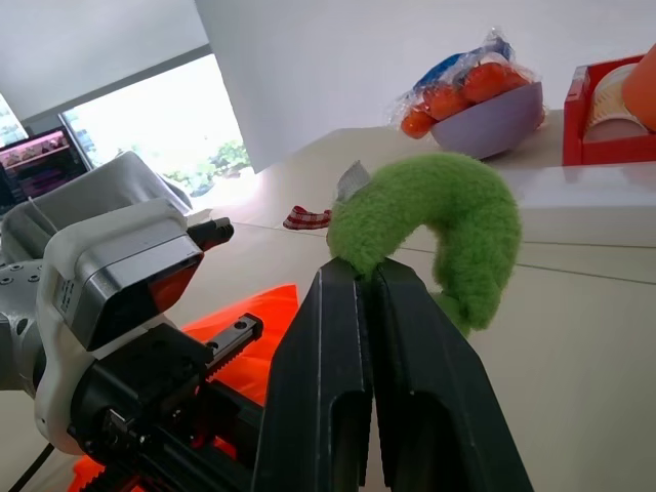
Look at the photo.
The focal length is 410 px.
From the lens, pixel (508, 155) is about 48 centimetres away.
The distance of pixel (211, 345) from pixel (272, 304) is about 12 centimetres.
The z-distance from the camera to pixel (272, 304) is 30 centimetres.
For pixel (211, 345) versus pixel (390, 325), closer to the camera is pixel (390, 325).
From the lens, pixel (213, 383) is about 17 centimetres away.
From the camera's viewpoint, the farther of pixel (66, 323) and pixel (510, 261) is pixel (66, 323).
